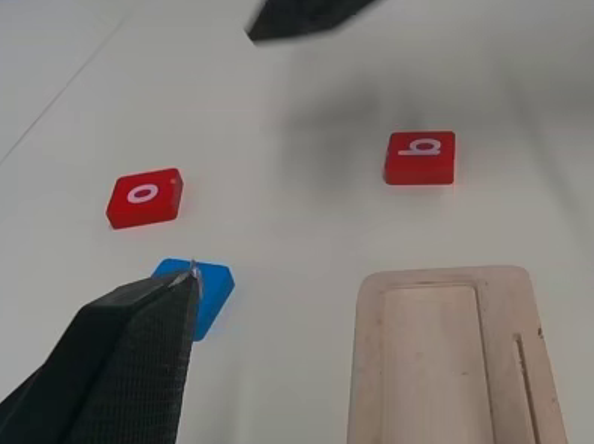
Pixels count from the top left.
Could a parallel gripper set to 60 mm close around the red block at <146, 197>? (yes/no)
yes

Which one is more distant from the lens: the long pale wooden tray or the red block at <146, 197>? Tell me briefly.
The red block, it's more distant.

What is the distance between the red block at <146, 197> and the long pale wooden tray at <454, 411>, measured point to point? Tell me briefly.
Just about 180 mm.

